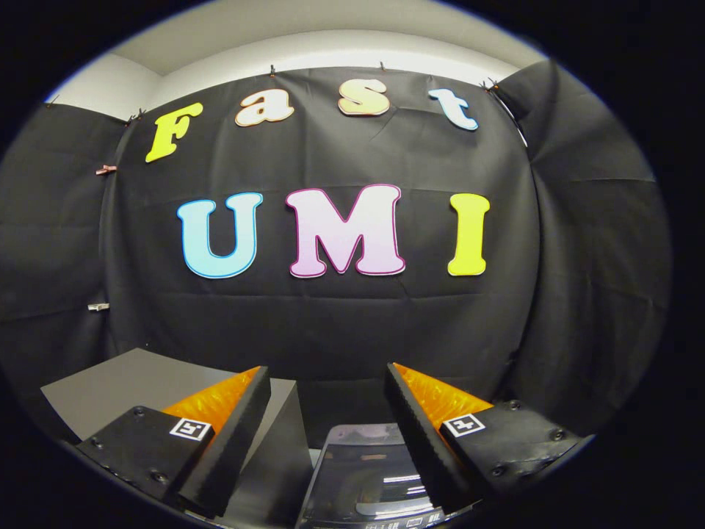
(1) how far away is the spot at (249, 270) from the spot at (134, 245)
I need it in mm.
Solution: Looks like 599 mm.
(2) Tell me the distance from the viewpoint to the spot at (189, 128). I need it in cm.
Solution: Close to 67.3 cm.
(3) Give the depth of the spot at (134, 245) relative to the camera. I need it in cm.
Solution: 70.7 cm.
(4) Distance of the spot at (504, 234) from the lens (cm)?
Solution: The spot at (504, 234) sits about 74.4 cm away.
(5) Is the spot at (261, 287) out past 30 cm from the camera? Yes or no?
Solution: yes
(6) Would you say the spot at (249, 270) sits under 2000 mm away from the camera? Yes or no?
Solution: yes
